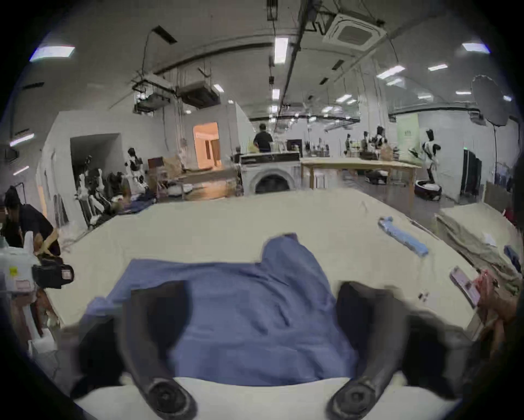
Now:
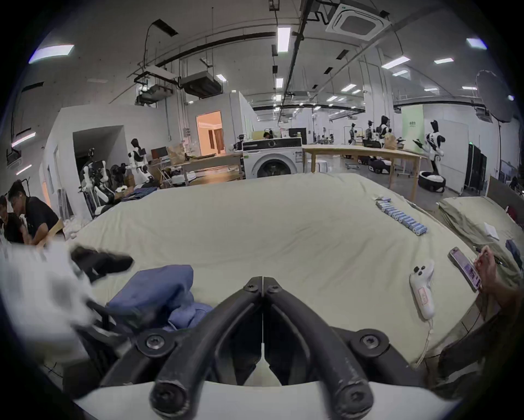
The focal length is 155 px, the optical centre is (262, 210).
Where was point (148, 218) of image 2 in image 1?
[147, 237]
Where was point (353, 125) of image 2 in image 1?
[348, 135]
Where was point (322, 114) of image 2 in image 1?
[318, 125]
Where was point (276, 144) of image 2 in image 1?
[275, 159]
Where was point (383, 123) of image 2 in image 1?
[379, 133]
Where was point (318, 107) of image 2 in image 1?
[314, 118]
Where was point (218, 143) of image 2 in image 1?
[214, 154]
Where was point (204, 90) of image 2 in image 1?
[201, 100]
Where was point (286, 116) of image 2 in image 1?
[281, 126]
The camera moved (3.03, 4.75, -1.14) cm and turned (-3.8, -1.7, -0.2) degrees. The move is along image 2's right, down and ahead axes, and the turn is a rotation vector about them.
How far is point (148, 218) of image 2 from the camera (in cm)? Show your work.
Same point in image 1: (147, 237)
Lens distortion: too large to triangulate
Estimated depth: about 62.3 cm
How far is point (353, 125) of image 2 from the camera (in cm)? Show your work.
Same point in image 1: (348, 135)
Lens distortion: too large to triangulate
Estimated depth: about 495.7 cm
